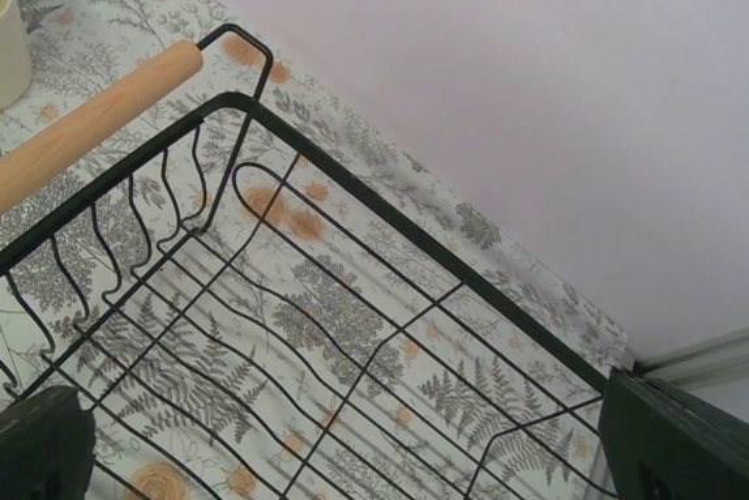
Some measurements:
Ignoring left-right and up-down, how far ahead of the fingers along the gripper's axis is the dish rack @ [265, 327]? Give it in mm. 287
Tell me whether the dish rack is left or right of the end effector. left
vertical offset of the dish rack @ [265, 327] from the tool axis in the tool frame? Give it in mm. down by 196
